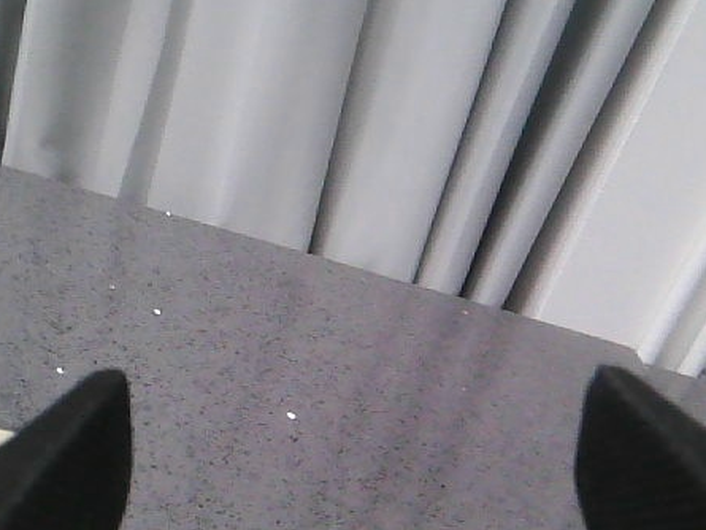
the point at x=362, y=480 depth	51 cm
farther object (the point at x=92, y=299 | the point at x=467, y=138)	The point at x=467, y=138
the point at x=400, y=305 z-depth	73 cm
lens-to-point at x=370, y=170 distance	74 cm
